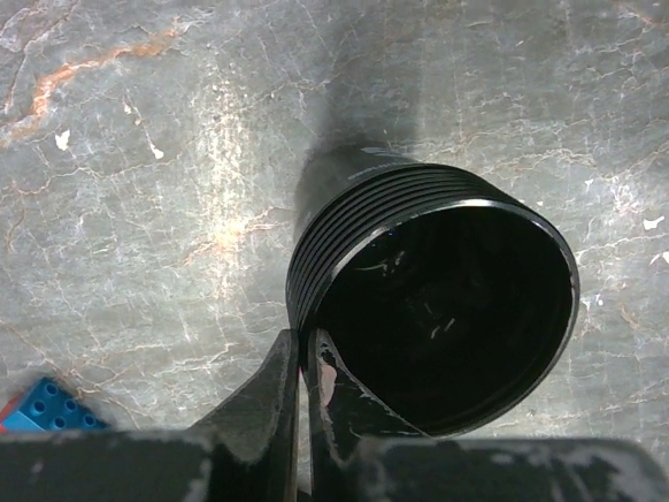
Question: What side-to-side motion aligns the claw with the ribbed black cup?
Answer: 5.3 centimetres right, more or less.

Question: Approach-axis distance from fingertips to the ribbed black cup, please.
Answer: The ribbed black cup is 4.6 centimetres ahead.

